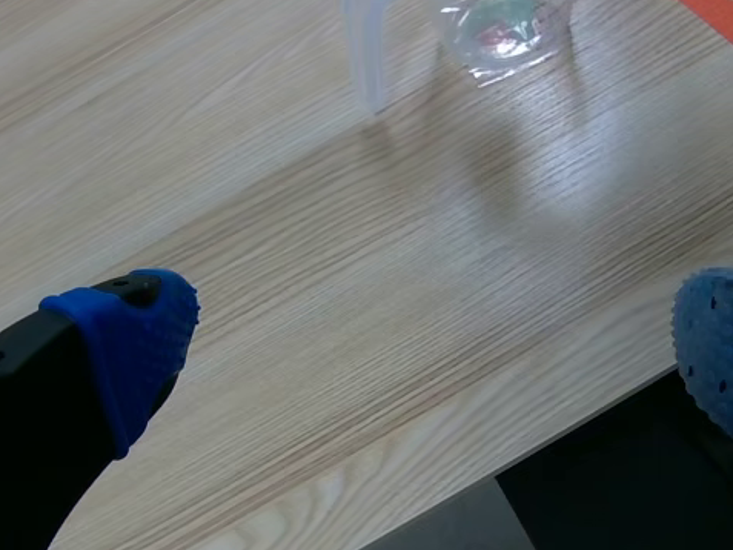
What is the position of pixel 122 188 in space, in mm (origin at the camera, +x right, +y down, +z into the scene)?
(-151, -54, 378)

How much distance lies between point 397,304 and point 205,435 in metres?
0.113

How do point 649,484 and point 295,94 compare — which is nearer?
point 295,94

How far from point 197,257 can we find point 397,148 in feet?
0.414

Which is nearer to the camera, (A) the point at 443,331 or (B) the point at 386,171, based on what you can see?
(A) the point at 443,331

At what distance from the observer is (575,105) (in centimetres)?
31.2

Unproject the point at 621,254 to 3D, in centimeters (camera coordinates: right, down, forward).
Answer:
(11.8, -1.0, 27.4)

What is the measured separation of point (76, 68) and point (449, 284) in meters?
0.327

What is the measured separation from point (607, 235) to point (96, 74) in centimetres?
36.0

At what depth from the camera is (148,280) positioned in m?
0.098

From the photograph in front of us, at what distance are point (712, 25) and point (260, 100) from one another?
25.7 cm

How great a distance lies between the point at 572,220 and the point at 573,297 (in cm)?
4.0

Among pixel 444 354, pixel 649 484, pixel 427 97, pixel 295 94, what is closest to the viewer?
pixel 444 354

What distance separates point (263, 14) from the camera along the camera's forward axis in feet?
1.333

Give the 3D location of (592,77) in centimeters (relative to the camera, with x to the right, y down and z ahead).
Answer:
(12.0, -10.5, 31.5)

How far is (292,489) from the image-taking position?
0.900 feet

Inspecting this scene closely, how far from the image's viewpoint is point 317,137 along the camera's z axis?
0.351 metres

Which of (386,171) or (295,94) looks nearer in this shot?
(386,171)

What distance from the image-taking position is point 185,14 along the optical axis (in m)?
0.429

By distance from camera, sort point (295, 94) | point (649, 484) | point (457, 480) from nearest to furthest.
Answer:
1. point (457, 480)
2. point (295, 94)
3. point (649, 484)

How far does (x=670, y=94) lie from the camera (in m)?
0.299

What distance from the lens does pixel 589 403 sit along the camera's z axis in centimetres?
25.4

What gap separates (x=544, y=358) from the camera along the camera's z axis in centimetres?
26.6
